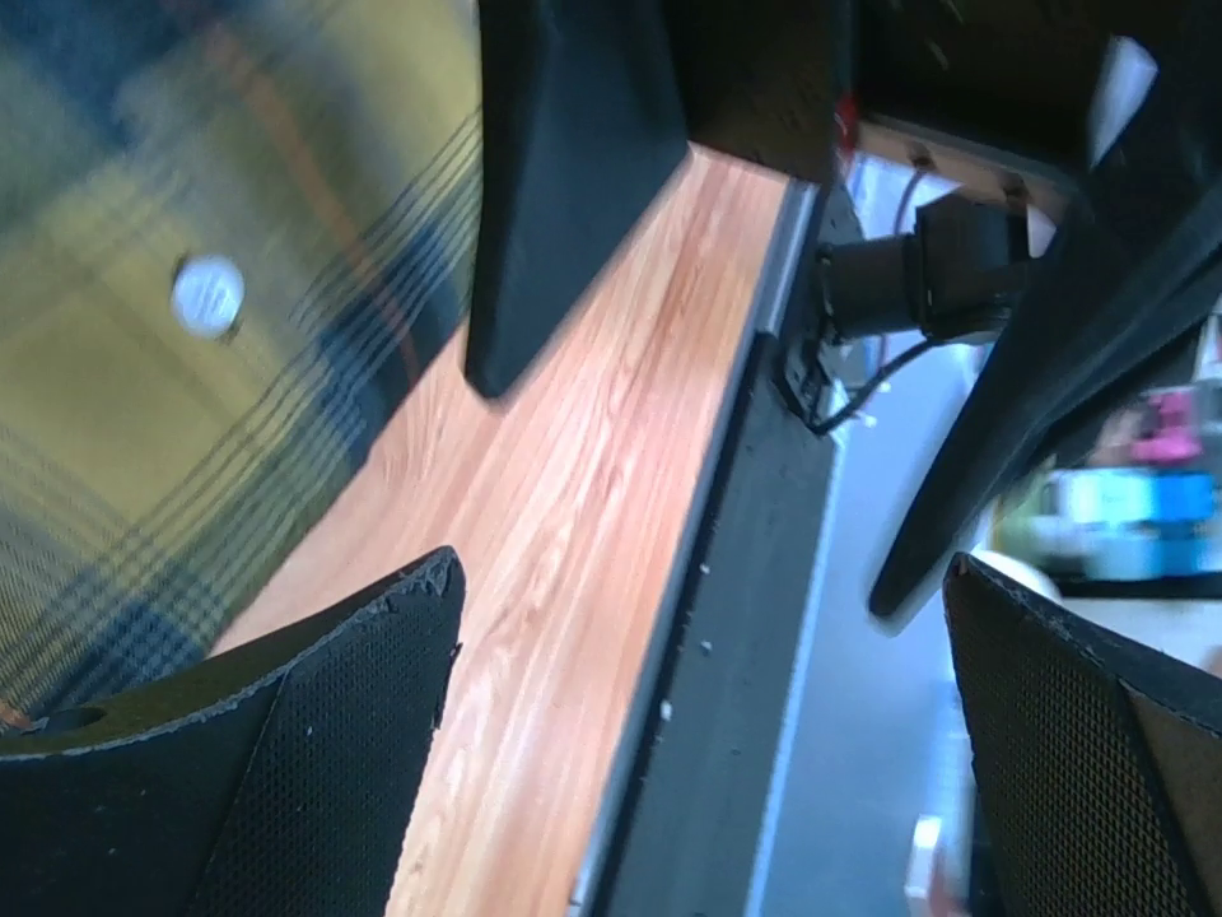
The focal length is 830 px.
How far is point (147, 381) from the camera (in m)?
0.155
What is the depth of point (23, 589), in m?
0.139
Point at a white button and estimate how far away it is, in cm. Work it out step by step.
Location: (209, 288)
Opposite edges: (208, 256), (208, 338)
Span in the image = 338 - 256 = 82 px
Real span ≈ 1.6 cm
Depth = focal length × real span / span in the image = 830 × 1.6 / 82 = 16.2 cm
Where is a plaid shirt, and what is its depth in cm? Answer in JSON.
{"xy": [124, 138], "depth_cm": 14.7}
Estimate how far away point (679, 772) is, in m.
0.374
